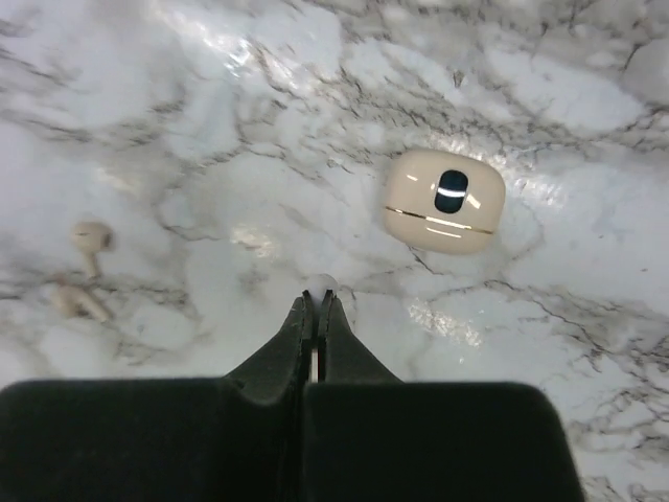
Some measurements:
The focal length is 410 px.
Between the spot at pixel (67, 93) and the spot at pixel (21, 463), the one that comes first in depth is the spot at pixel (21, 463).
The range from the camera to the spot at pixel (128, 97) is 19.8cm.
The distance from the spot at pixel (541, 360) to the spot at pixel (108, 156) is 25.0cm.
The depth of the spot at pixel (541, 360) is 21.9cm.
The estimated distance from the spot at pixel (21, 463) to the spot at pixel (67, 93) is 22.2cm.
